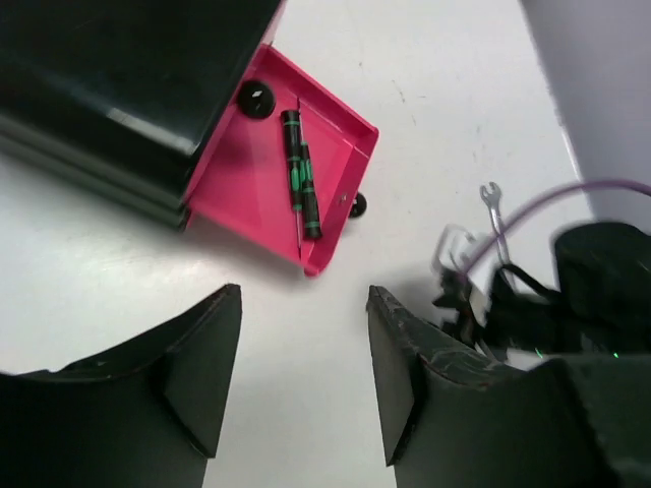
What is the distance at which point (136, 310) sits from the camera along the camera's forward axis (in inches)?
15.31

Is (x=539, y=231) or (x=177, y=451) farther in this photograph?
(x=539, y=231)

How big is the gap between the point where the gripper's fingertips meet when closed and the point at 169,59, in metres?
0.189

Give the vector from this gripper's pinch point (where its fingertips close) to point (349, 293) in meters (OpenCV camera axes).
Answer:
(0.042, 0.036, 0.313)

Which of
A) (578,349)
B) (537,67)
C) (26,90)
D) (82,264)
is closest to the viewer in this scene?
(26,90)

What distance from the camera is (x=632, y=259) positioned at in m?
0.261

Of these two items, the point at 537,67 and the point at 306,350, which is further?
the point at 537,67

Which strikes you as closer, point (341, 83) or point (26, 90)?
point (26, 90)

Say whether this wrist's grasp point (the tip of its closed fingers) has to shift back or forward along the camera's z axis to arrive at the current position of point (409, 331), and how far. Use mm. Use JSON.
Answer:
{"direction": "back", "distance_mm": 53}

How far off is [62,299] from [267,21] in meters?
0.304

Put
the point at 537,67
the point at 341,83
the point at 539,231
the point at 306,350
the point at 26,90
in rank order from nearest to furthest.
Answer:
the point at 26,90
the point at 306,350
the point at 341,83
the point at 539,231
the point at 537,67

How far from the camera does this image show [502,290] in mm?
366

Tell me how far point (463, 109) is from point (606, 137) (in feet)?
0.855

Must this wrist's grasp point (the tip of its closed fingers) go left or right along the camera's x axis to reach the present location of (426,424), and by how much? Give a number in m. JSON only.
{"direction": "right", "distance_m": 0.024}

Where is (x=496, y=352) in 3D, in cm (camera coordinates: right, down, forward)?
(16.2, 9.4, 35.9)

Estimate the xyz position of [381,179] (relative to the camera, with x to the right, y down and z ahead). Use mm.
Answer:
(80, -85, 498)

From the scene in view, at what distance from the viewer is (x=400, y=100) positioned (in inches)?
20.65

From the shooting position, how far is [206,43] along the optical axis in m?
0.258

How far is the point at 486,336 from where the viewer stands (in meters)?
0.353

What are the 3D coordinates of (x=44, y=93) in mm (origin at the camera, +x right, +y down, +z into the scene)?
(-155, -88, 223)

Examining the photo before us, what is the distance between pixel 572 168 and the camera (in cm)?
60.6

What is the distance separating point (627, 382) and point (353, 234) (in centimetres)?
44.3

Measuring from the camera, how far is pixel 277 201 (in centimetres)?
38.8

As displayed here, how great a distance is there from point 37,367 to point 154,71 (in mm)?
288

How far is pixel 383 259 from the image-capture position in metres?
0.482

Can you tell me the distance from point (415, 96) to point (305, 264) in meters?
0.308

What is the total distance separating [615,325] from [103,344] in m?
0.431
